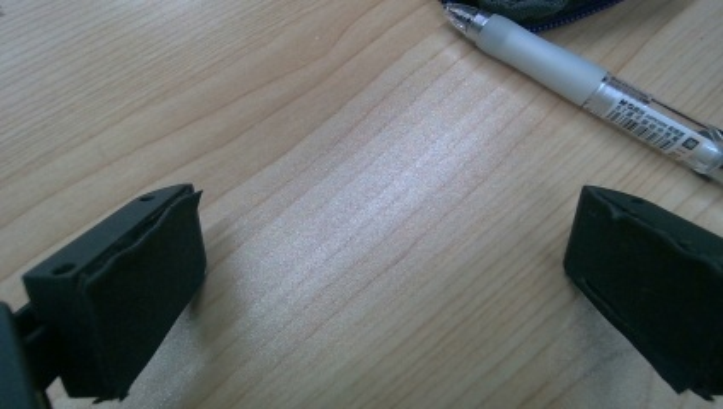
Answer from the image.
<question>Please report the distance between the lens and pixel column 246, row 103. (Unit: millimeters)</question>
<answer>117</answer>
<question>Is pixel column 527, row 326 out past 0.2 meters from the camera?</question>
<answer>no</answer>
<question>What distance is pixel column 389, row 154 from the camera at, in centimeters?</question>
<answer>11.0</answer>
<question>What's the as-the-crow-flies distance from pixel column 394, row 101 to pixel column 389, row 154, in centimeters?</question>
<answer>1.9</answer>
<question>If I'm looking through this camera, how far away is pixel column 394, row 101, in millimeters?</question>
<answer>118</answer>
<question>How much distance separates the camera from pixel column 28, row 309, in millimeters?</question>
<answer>57</answer>
